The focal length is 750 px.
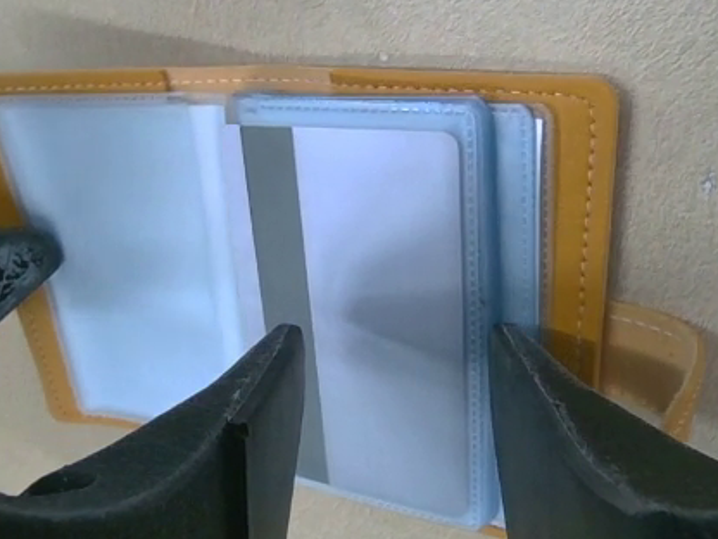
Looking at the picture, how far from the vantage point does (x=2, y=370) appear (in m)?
0.275

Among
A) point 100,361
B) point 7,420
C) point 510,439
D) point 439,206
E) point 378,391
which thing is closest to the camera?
point 510,439

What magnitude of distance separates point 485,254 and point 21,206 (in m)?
0.123

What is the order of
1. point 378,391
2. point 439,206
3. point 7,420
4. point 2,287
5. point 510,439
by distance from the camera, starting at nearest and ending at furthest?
point 510,439 < point 439,206 < point 378,391 < point 2,287 < point 7,420

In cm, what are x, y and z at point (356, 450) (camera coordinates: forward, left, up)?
(17.4, 0.0, -4.2)

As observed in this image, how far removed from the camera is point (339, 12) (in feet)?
0.501

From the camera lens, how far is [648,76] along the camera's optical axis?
124mm

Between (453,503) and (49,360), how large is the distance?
12.4cm

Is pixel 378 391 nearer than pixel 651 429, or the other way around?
pixel 651 429

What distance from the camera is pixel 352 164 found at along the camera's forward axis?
0.149 meters

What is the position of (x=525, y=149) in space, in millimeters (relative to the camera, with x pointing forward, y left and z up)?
(134, -30, 22)

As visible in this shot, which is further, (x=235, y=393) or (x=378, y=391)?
(x=378, y=391)

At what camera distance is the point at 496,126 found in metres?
0.136

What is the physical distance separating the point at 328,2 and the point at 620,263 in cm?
7.8

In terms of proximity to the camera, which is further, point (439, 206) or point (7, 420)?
point (7, 420)

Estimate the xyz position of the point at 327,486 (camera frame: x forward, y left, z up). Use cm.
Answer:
(18.3, 0.7, -5.2)

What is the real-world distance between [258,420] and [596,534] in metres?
0.049

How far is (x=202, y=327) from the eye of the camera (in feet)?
0.629

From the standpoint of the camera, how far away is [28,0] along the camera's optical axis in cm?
20.2

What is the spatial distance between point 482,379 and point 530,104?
56 mm

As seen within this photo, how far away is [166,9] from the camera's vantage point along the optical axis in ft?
0.583

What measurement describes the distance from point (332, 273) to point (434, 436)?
4.2 cm

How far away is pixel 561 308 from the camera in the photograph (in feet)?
0.468
